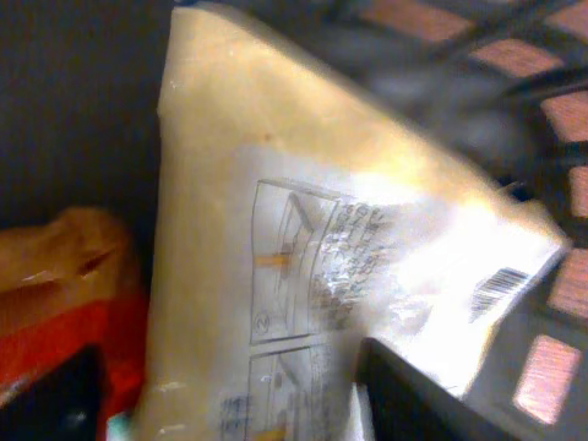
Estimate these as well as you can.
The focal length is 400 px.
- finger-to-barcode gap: 88 mm.
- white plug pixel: Not in this picture.
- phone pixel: Not in the image.
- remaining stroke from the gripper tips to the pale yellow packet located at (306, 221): 11 mm.
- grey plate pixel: No grey plate in view.
